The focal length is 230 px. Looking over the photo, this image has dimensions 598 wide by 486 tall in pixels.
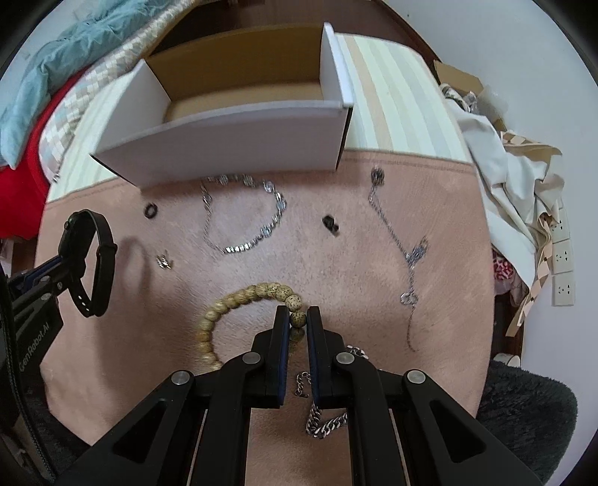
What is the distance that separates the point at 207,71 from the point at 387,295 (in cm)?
26.1

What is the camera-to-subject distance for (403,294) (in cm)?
15.2

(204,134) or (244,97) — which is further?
(244,97)

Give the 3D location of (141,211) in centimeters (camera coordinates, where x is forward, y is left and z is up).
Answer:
(17.1, 14.0, 3.8)

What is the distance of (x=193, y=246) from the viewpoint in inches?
6.42

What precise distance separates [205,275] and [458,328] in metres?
0.201

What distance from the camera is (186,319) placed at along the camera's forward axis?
15.4 cm

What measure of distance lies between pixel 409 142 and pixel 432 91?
114 mm

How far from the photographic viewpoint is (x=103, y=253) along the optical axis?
0.116m

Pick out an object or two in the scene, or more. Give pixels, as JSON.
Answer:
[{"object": "thin silver chain", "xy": [412, 275]}, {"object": "wooden bead bracelet", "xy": [239, 303]}, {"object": "silver link bracelet", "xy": [242, 221]}, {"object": "heavier curb chain", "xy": [321, 430]}, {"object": "dark ring", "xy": [150, 209]}]

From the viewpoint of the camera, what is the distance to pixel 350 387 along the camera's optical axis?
63 millimetres

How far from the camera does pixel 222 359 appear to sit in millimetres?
148

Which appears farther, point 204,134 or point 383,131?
point 383,131

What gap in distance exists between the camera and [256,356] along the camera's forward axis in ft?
0.247

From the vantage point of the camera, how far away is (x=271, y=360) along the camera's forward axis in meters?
0.076

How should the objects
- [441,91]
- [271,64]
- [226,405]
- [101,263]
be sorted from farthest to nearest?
[441,91] → [271,64] → [101,263] → [226,405]

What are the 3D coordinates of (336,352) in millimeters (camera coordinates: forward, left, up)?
(83, -15, -38)

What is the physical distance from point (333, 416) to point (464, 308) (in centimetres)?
13.3
